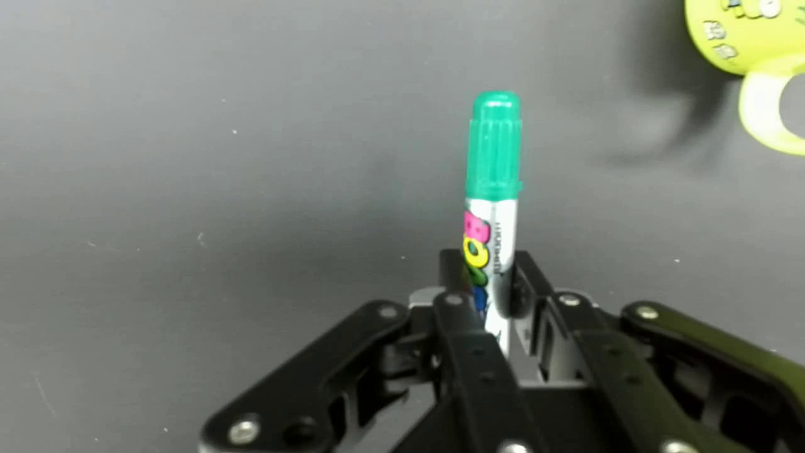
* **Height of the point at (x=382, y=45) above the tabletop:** 0 cm
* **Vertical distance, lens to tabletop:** 25 cm
